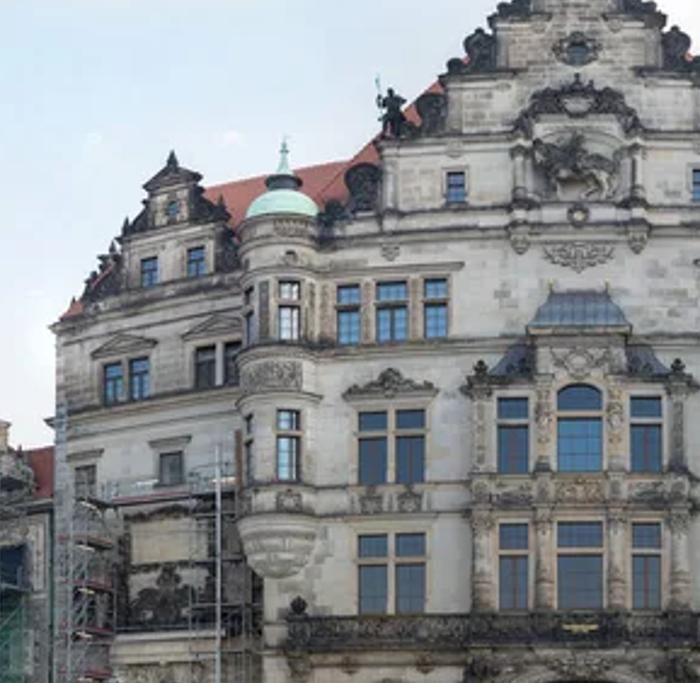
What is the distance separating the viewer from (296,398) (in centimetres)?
5448

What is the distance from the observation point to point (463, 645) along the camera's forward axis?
5161cm

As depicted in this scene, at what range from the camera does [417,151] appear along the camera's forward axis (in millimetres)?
56112

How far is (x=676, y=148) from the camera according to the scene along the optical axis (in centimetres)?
5542

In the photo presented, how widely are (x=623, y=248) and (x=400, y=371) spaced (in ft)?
27.6

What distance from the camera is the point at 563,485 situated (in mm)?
52244

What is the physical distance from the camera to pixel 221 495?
58639 millimetres

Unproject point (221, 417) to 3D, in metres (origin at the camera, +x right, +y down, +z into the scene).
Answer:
(-4.63, 2.76, 60.15)

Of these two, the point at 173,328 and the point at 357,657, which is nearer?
the point at 357,657

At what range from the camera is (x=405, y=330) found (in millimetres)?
55492

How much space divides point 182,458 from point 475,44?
1828 centimetres

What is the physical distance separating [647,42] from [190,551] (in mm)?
23823

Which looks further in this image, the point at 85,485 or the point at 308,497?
the point at 85,485

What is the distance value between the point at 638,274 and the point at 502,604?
11.7 metres

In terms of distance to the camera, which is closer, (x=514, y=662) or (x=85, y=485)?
(x=514, y=662)

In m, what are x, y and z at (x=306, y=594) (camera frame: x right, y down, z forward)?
(-1.43, 8.27, 54.10)

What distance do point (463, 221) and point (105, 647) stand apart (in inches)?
802

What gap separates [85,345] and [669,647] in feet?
87.0

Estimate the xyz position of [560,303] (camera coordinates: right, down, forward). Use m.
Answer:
(6.86, -1.22, 53.96)

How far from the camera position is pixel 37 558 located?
63.3 m

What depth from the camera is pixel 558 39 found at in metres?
56.3
